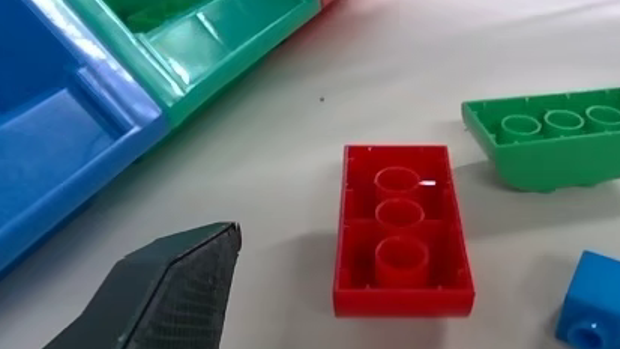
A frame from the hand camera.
Query: With zero at the image's left edge, would a horizontal ruler reading at the red block at column 401, row 251 exceed one at the blue studded plastic brick at column 30, row 116?
Result: yes
Query: Suppose the red block at column 401, row 251 gets towed away from the blue studded plastic brick at column 30, row 116. Which side of the red block at column 401, row 251 is at the front, left or right?
Result: right
Query: If rows were numbered upward starting from the bottom edge, which of the blue block at column 607, row 319 or the red block at column 401, row 251 would be in a lower-numbered row?
Result: the blue block
Query: A graduated filter darkens the photo progressively toward its bottom edge. Which of the blue block at column 607, row 319 or the blue studded plastic brick at column 30, row 116 gets darkened more?
Result: the blue block
Query: If the photo is cropped starting at the lower edge, would the red block at column 401, row 251 be removed before the blue studded plastic brick at column 30, row 116?
Result: yes
